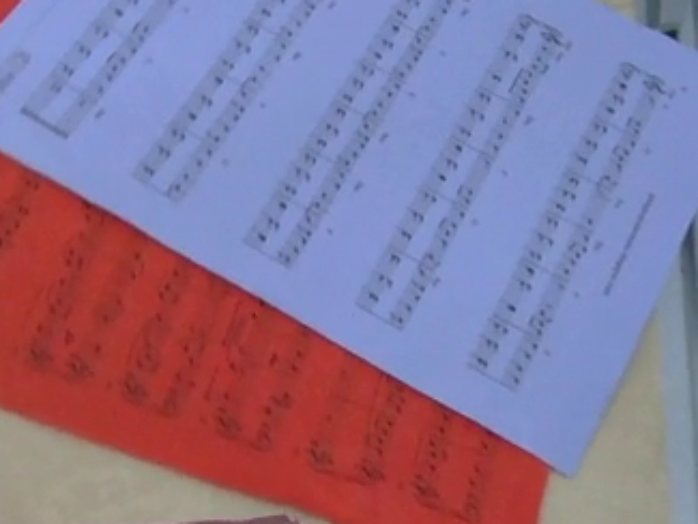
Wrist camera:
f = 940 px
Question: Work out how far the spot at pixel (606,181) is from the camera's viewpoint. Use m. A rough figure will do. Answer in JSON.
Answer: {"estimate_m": 0.42}

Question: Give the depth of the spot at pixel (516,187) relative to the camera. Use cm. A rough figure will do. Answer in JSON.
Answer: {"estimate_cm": 41}

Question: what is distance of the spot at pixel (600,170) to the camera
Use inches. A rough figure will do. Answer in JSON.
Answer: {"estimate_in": 17}

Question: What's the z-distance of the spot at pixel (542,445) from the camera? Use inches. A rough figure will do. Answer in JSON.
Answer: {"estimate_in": 14}

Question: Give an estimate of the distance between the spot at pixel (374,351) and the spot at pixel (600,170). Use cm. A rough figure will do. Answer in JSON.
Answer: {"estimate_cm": 14}

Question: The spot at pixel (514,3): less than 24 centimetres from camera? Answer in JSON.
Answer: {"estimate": false}

